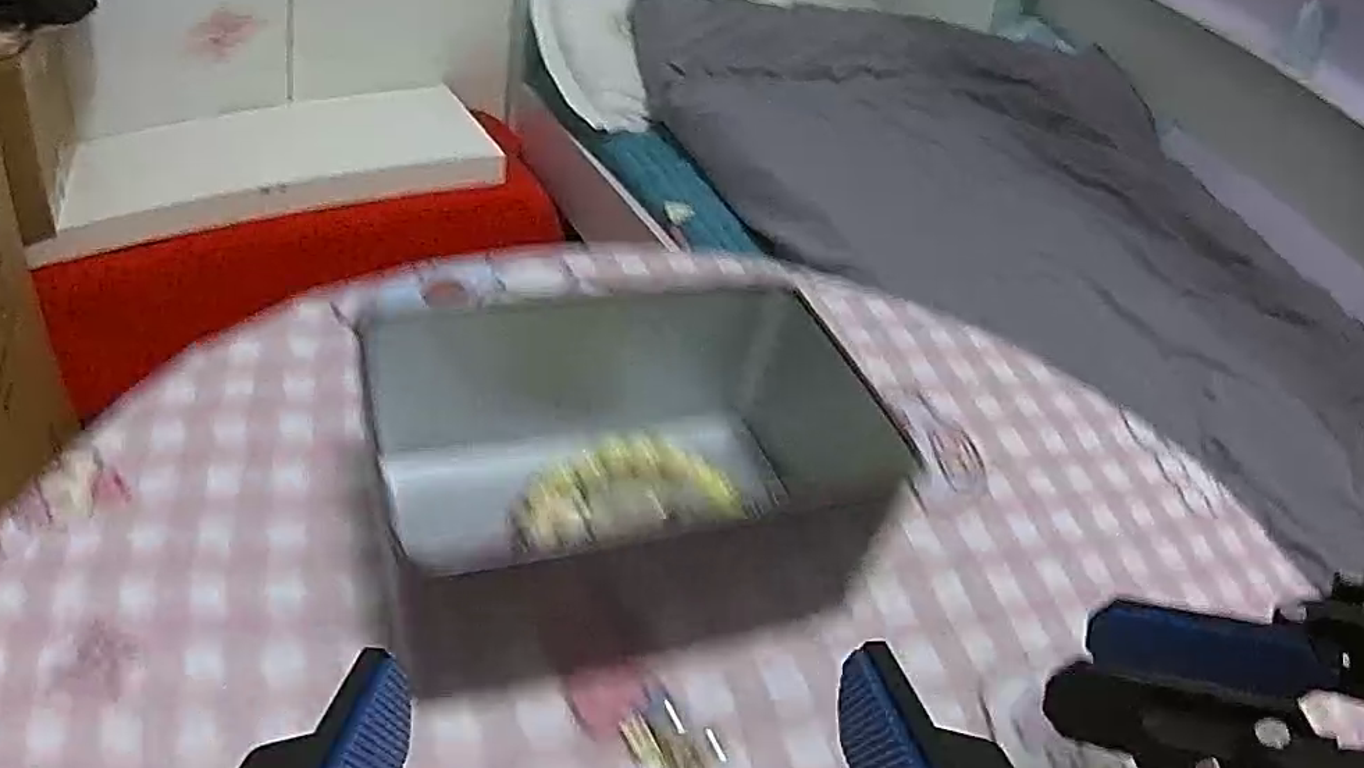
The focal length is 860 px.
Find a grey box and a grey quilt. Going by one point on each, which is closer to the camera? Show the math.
Grey box: pixel (476, 397), depth ≈ 27.3 cm
Grey quilt: pixel (993, 184), depth ≈ 102.8 cm
Compare the depths: 27.3 < 102.8
Closer to the camera: grey box
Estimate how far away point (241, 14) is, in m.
1.099
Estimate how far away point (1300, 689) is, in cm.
13.1
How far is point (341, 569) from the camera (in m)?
0.251
